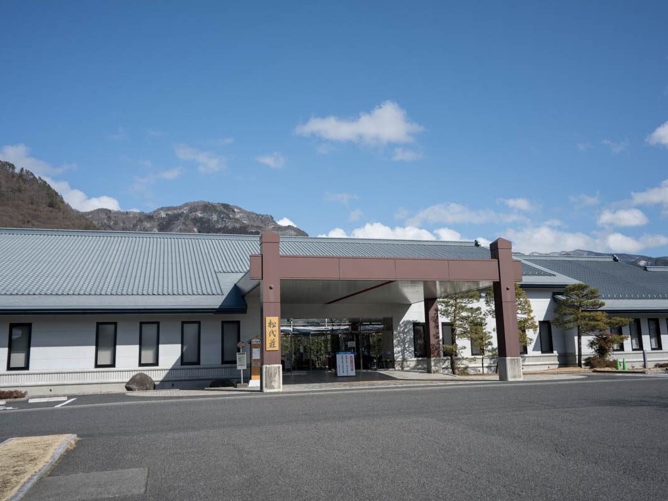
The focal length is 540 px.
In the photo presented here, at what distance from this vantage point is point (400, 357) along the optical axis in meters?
30.5

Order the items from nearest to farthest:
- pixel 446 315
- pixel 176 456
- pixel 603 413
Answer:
pixel 176 456 → pixel 603 413 → pixel 446 315

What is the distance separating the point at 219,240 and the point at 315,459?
2788 centimetres

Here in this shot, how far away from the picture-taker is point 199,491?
6.97m

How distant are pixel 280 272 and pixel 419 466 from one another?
509 inches

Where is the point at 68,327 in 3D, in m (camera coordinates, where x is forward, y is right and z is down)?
(24.04, -11.70, 3.41)

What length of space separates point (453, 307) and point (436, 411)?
54.0 feet

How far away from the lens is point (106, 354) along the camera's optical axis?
24316mm

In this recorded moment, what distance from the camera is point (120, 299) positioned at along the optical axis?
24.4 meters

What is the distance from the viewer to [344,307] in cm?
3040

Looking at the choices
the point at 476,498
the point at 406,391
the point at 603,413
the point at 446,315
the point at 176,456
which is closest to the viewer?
the point at 476,498

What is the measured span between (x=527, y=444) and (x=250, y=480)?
4.72 metres

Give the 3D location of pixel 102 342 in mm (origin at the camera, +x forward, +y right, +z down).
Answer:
(24411, -10338, 4111)

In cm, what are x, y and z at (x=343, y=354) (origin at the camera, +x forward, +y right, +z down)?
(2740, 48, 523)

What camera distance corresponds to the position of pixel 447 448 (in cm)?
900

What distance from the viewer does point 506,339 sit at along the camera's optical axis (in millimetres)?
22250

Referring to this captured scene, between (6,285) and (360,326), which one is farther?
(360,326)

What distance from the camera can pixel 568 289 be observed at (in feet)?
101

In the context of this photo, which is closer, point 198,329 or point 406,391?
point 406,391

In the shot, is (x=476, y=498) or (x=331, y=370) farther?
(x=331, y=370)

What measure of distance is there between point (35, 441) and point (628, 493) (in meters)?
9.75

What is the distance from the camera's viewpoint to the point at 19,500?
661cm

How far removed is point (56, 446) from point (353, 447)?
517cm
